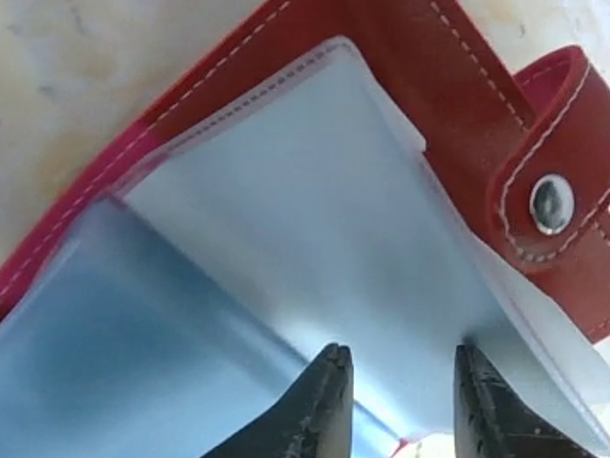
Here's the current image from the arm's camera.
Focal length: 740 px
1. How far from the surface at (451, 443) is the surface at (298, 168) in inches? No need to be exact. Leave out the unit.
4
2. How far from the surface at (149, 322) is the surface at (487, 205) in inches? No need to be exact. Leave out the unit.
3
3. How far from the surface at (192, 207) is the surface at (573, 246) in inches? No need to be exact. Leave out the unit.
3
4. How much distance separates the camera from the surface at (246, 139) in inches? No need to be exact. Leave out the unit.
5
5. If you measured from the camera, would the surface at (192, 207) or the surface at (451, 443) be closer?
surface at (192, 207)
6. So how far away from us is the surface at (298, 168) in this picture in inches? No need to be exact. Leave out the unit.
5
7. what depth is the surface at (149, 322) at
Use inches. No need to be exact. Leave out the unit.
6
